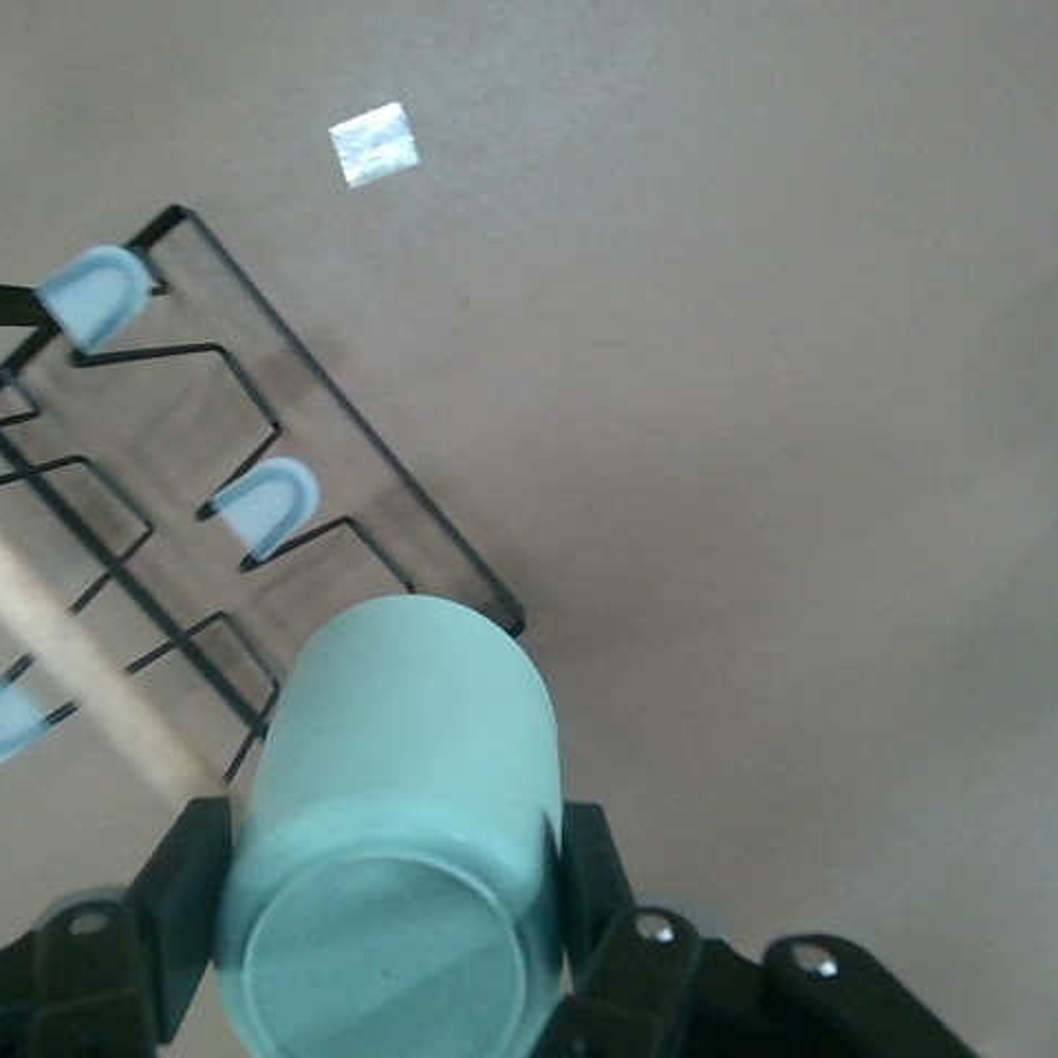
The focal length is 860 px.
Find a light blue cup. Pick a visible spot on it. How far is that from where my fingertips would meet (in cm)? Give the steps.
Where the fingertips would meet: pixel (401, 843), depth ~ 16.4 cm
Light blue cup: pixel (391, 920), depth ~ 13.3 cm
Forward = object depth - fingertip depth = 13.3 - 16.4 = -3.1 cm
Right of the fingertips ~ 0.0 cm
Down from the fingertips ~ 0.1 cm
Distance = sqrt(forward**2 + right**2 + down**2) = sqrt((-3.1)**2 + 0.0**2 + 0.1**2) = 3.1 cm
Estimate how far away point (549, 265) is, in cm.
34.4
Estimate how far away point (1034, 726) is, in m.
0.380
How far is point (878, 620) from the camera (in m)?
0.372
